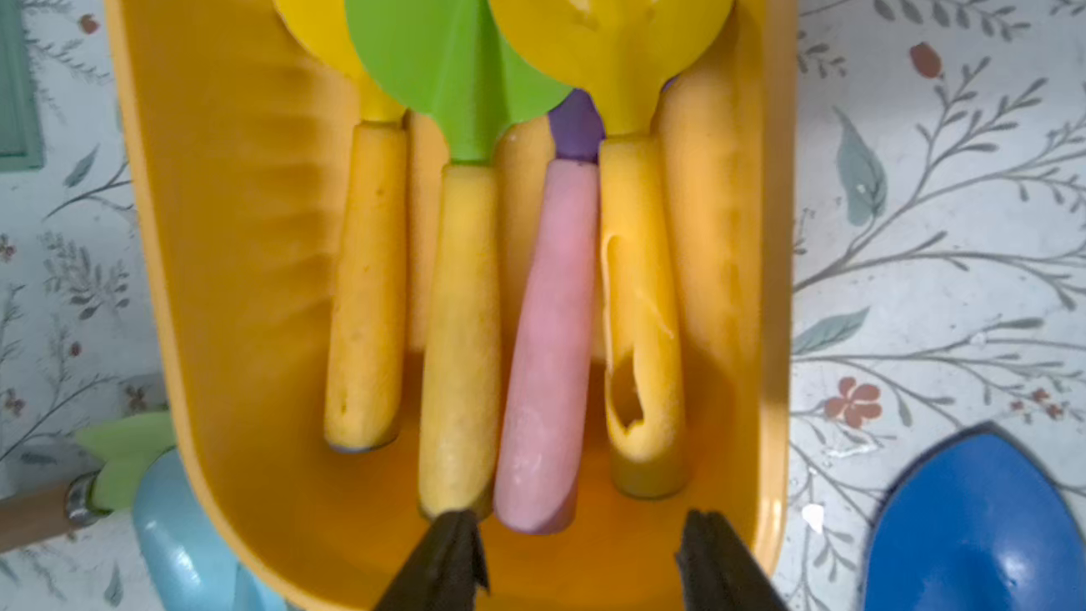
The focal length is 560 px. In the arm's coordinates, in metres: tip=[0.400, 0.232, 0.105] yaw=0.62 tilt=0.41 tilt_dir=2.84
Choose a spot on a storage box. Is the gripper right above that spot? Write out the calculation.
Storage box: at (198, 182)
Where the gripper would land: (652, 369)
Error right in the picture ≈ -0.132 m
Error up in the picture ≈ 0.050 m
Picture right, in the arm's axes = (cos(yaw), sin(yaw)) = (cos(0.62), sin(0.62)) = (0.814, 0.581)
Picture up, in the arm's axes = (-sin(yaw), cos(yaw)) = (-0.581, 0.814)
Move = error right × picture right + error up × picture up = -0.132 × (0.814, 0.581) + 0.050 × (-0.581, 0.814) = (-0.136, -0.036) m
New position = tip + move = (0.400, 0.232) + (-0.136, -0.036) = (0.264, 0.196) m
Length of the move = √((-0.136)² + (-0.036)²) = 0.141 m
Lined up (within 0.02 m)? 0.141 ≥ 0.02, so no
